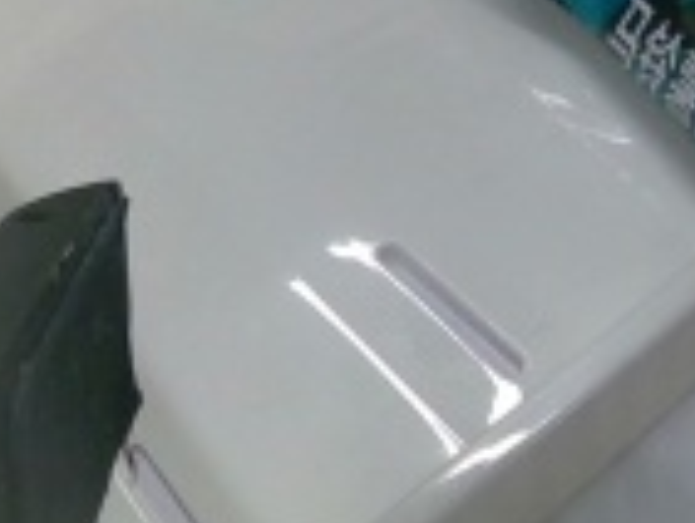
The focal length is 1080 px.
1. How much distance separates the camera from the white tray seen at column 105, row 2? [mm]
About 261 mm
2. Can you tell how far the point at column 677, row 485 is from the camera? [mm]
About 157 mm
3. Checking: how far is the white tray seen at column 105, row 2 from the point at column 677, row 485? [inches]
About 7.0 in
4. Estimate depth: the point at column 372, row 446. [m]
About 0.172 m
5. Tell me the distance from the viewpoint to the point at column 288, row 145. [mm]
About 216 mm
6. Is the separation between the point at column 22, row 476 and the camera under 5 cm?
No
